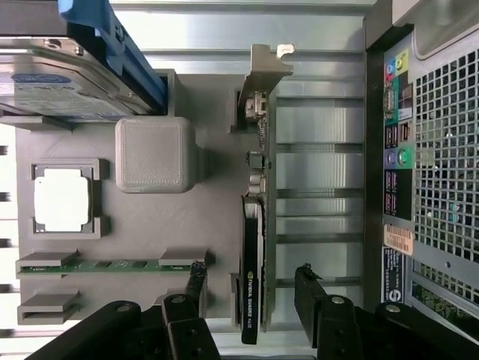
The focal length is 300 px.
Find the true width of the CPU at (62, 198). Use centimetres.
4.4 cm
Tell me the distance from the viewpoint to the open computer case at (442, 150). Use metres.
0.177 m
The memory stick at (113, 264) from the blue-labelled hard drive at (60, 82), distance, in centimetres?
15.2 cm
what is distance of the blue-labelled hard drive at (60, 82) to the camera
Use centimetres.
13.8 cm
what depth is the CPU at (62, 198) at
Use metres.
0.231 m
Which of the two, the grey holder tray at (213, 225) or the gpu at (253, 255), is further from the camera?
the grey holder tray
